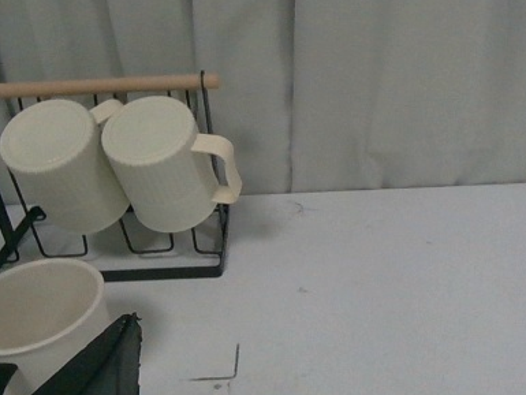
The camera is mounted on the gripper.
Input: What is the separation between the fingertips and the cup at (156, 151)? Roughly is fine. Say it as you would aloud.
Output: thirty-four centimetres
